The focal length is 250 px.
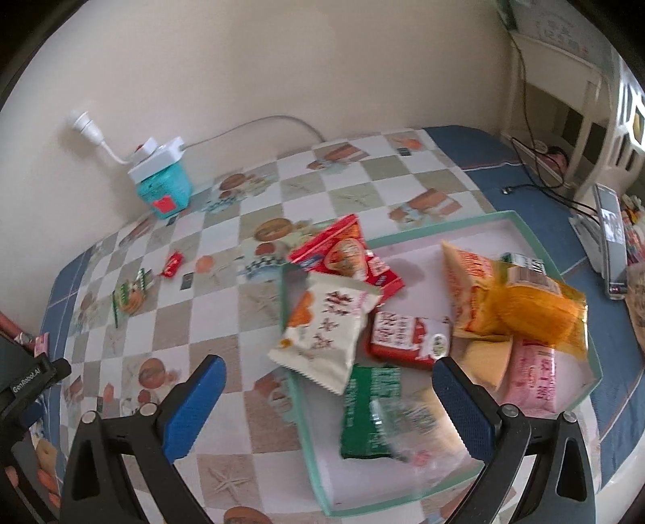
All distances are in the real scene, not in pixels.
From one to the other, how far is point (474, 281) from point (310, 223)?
0.684 ft

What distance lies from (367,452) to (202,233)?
0.36m

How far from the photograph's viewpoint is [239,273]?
288 millimetres

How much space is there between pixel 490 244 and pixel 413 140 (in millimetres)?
256

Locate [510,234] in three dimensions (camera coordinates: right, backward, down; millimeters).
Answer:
(236, -250, -64)

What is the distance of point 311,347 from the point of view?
0.18 meters

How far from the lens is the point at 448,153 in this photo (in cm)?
35.9

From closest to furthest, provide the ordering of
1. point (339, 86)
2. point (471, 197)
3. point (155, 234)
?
point (471, 197), point (339, 86), point (155, 234)

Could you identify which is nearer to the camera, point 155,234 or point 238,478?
point 238,478

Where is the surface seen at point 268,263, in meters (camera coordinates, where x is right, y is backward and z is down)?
(-0.069, -0.289, -0.025)

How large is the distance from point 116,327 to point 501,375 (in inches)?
18.88

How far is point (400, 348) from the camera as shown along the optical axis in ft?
0.61

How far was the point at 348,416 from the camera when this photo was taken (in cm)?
16.5

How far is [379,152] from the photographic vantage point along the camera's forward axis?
0.38m

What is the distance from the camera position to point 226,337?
247 mm

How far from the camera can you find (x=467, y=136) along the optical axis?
0.39m

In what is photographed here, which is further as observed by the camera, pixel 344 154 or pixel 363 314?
pixel 344 154

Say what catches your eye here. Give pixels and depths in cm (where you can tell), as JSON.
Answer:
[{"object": "dark green packet", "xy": [367, 411]}, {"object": "red-and-white packet", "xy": [407, 335], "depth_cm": 19.0}, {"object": "red packet", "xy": [347, 258], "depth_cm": 20.9}, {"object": "barcode label", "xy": [533, 279], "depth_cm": 14.4}, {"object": "pink packet", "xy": [532, 379]}]
